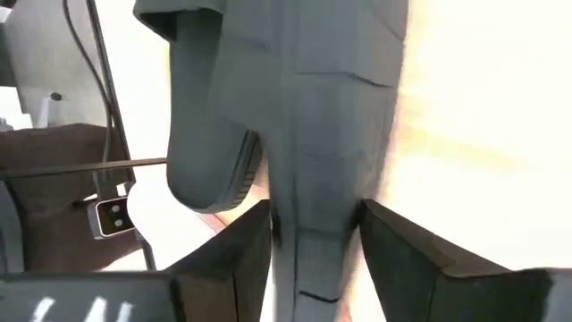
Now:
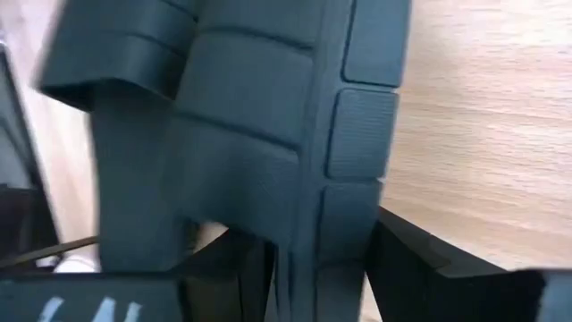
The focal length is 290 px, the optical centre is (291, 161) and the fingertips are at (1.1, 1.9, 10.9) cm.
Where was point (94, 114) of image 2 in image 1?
[173, 45]
